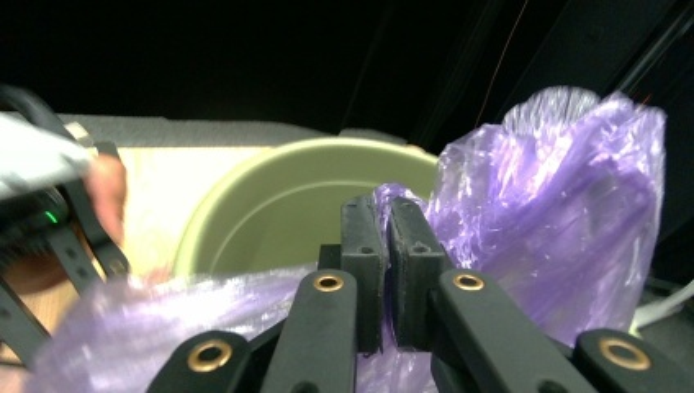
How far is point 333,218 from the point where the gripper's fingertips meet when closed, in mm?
148

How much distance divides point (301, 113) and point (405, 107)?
0.476 m

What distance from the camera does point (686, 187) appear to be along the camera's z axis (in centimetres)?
132.6

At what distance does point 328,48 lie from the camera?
1394 mm

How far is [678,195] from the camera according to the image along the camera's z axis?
4.430ft

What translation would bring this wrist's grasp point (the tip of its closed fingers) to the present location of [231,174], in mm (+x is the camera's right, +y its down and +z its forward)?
(-65, -17, 63)

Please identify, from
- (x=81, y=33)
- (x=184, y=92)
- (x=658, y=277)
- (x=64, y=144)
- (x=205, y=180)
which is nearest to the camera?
(x=64, y=144)

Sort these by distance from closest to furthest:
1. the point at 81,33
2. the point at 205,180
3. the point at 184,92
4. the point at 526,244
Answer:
1. the point at 526,244
2. the point at 205,180
3. the point at 81,33
4. the point at 184,92

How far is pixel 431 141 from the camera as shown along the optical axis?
166.8 centimetres

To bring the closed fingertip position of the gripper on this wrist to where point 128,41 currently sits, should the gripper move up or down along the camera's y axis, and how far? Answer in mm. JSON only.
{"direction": "up", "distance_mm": 534}

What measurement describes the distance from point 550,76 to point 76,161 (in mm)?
1549

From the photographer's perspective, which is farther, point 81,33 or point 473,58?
point 473,58

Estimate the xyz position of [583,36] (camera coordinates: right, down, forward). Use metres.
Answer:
(0.836, -0.562, 1.243)

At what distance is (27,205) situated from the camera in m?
0.152

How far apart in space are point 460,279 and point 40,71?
1.614 m

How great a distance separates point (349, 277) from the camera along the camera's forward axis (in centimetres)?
7.1

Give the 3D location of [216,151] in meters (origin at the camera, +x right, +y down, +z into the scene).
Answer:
(-0.184, -0.064, 0.507)

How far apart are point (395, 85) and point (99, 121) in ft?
3.915

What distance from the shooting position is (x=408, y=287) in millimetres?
76

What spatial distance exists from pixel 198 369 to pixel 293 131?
1645 mm

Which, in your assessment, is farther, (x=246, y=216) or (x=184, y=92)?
(x=184, y=92)

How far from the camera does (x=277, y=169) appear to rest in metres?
0.204

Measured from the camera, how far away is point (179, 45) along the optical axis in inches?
49.35

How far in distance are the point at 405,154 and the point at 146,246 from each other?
0.907 feet

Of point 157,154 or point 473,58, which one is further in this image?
point 473,58

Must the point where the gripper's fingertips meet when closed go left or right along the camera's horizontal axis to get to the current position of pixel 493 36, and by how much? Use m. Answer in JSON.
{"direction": "right", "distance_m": 0.560}

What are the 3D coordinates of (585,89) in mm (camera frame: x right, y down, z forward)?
(882, -396, 1303)
